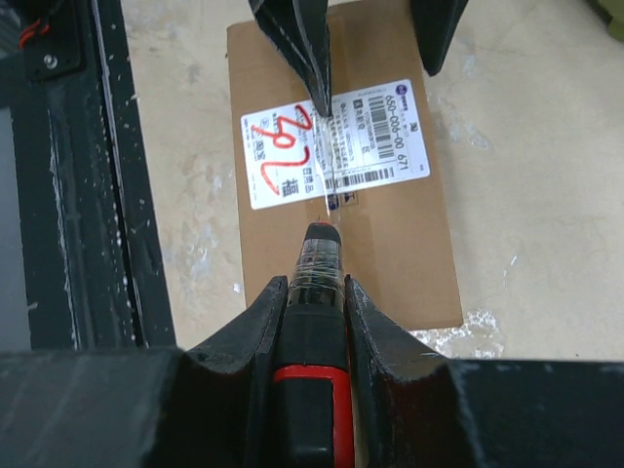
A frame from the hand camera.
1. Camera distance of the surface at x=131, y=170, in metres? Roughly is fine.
0.42 m
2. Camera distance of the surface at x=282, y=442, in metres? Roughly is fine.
0.08 m
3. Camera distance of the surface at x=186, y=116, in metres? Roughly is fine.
0.41 m
